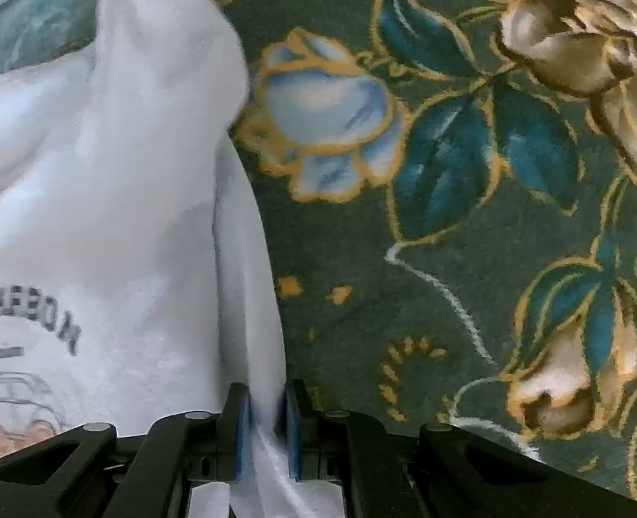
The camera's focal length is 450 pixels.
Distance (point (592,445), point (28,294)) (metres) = 0.24
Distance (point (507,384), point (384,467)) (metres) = 0.10
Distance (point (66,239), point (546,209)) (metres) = 0.19
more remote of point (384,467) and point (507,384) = point (507,384)
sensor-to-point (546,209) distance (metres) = 0.16
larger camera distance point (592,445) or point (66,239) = point (66,239)
